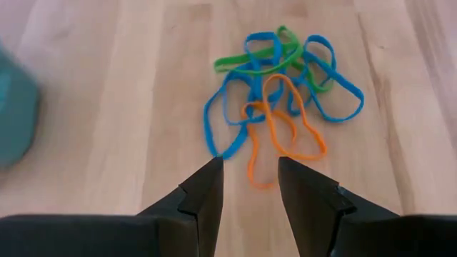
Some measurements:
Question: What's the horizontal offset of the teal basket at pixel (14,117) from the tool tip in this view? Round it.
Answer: Left: 0.17 metres

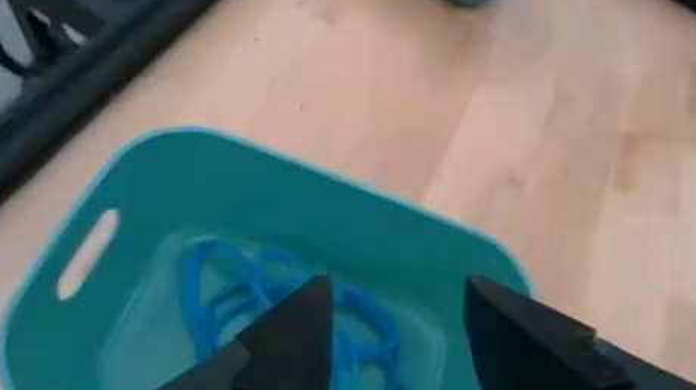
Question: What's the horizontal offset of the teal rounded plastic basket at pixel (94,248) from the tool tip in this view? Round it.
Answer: Left: 0.10 metres

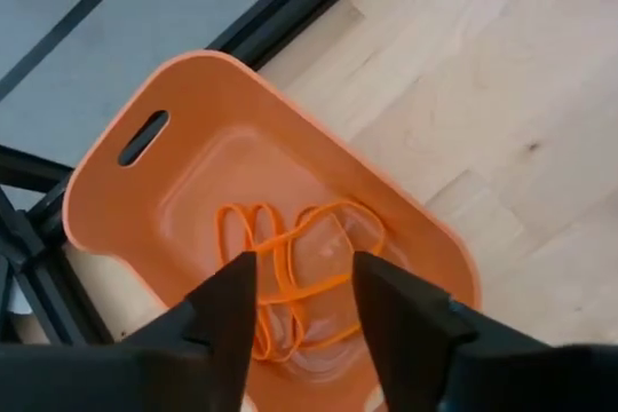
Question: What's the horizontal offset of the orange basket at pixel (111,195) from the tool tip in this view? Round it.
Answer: Left: 0.09 metres

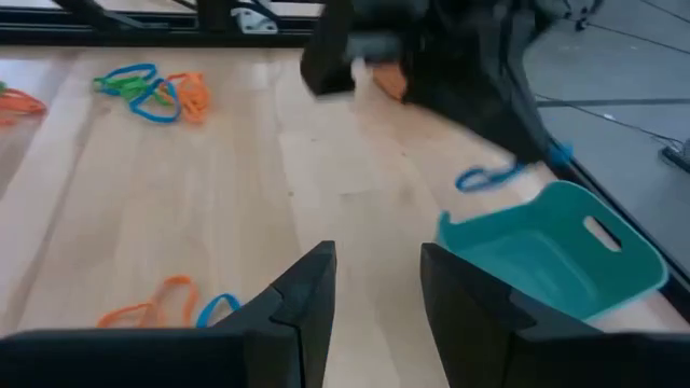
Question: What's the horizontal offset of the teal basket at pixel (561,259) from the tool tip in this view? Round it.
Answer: Right: 0.18 metres

